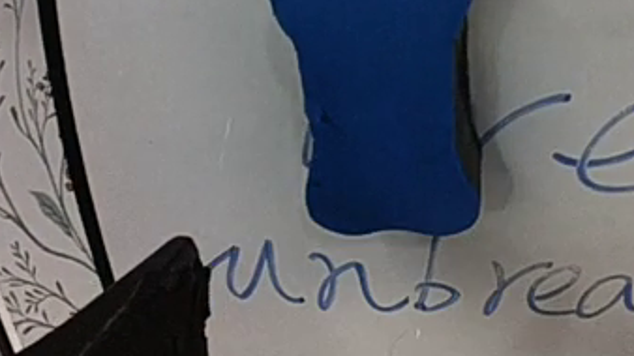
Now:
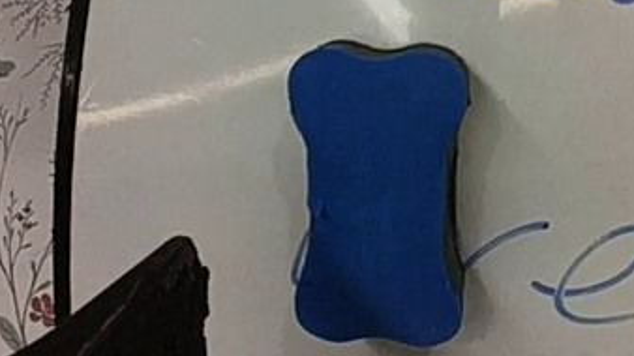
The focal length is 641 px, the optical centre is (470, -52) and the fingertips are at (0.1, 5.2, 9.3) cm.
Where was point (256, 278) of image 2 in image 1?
[267, 163]
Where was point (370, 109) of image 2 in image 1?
[362, 6]
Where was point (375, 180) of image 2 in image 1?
[376, 82]
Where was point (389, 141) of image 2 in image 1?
[386, 39]
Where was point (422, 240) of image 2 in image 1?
[432, 140]
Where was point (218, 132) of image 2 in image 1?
[205, 21]
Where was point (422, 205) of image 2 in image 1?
[430, 103]
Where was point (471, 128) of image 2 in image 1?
out of view
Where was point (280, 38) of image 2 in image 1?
out of view
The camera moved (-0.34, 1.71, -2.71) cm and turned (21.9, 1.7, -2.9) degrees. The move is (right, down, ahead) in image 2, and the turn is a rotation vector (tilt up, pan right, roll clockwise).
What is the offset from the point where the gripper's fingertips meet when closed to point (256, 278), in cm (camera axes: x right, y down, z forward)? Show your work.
Same point in image 1: (267, 163)
Lens distortion: too large to triangulate
Depth ≈ 14.3 cm
Right of the camera ≈ -5.5 cm
Down from the camera ≈ 8.5 cm
Offset = (right, down, depth) − fingertips = (-5.5, 8.5, 14.3) − (0.1, 5.2, 9.3) = (-5.6, 3.3, 5.0) cm
If I closed now, would that point be between the fingertips? no
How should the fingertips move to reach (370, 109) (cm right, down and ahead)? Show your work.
Same point in image 1: (362, 6)
Lens distortion: small
With the camera's turn undone = (362, 6) rotated by (-21.9, -1.7, 2.9) degrees = (318, 270)
Parallax in y = 270 − 109 = 161 px
Pixels from centre = 270 − (-52) = 322 px
Depth = (focal length × move down − pixels from centre × move ahead) ÷ parallax = (641 × 1.71 − 322 × (-2.71)) ÷ 161 = (1096.11 − (-872.62)) ÷ 161 = 1968.73 ÷ 161 = 12.2 cm
Right of the camera ≈ -2.0 cm
Down from the camera ≈ 3.2 cm
Offset = (right, down, depth) − fingertips = (-2.0, 3.2, 12.2) − (0.1, 5.2, 9.3) = (-2.1, -2.0, 2.9) cm
If I closed now, would that point be between the fingertips? no
